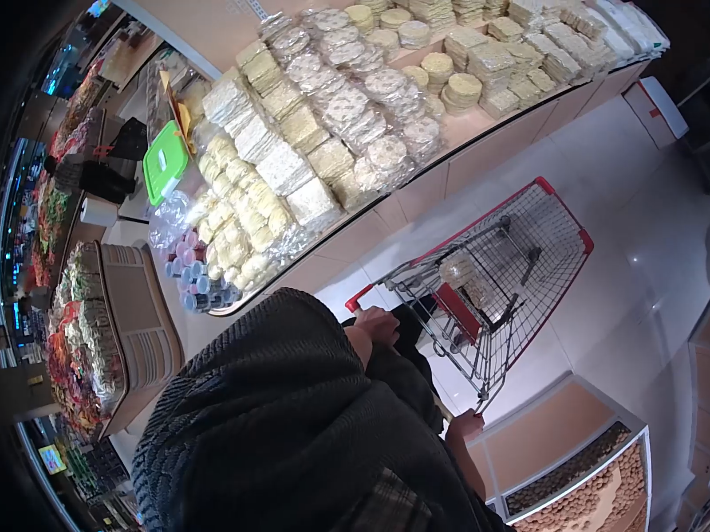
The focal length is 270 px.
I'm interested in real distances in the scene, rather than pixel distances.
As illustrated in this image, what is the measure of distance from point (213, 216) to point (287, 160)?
37.2cm

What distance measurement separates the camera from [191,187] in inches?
33.71

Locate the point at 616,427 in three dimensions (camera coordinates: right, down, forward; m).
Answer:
(1.135, 0.723, 0.604)

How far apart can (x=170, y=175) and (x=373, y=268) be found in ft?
4.011

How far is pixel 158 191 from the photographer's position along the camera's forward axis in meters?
0.779

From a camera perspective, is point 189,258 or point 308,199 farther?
point 189,258

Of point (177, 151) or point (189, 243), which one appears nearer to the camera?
point (177, 151)

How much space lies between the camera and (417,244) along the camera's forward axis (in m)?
1.735

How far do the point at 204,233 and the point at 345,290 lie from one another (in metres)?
0.889

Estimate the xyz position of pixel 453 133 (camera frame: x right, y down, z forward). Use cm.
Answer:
(34.4, -48.4, 85.4)

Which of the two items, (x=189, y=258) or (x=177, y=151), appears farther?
(x=189, y=258)

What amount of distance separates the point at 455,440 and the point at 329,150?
36.03 inches

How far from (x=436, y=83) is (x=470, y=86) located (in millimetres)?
148

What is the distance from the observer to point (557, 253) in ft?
3.112

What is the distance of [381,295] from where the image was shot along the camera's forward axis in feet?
5.159

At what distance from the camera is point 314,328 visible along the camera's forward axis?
0.306 m

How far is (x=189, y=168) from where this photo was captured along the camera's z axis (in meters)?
0.816

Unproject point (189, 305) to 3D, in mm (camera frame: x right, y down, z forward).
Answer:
(-647, 145, 907)

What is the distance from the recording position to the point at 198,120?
2.397 feet

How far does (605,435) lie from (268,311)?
1407 millimetres

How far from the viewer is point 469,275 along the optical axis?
3.325 feet
